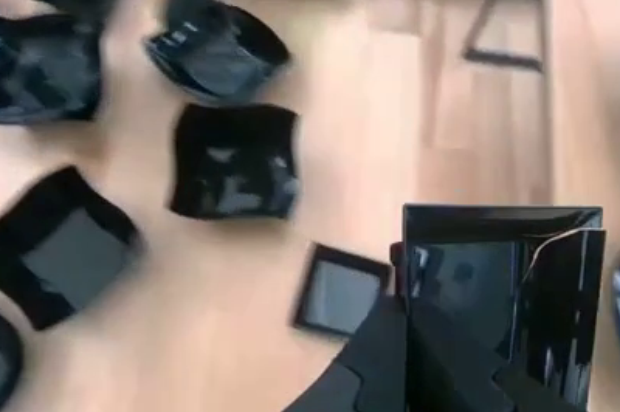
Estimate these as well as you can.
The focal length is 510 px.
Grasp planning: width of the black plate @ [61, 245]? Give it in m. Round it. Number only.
0.09
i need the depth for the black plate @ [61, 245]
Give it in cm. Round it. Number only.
36
